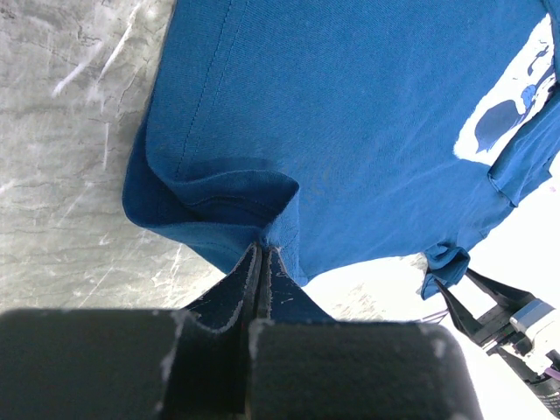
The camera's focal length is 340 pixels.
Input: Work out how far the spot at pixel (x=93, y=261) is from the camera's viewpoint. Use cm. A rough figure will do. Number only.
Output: 17
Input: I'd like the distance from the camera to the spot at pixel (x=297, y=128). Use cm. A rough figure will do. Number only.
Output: 18
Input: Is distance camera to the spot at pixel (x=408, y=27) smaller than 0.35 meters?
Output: yep
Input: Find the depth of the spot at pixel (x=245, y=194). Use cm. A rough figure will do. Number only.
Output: 18
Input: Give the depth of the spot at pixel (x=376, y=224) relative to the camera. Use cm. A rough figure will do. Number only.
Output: 31
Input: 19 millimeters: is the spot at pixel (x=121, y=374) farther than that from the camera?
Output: yep
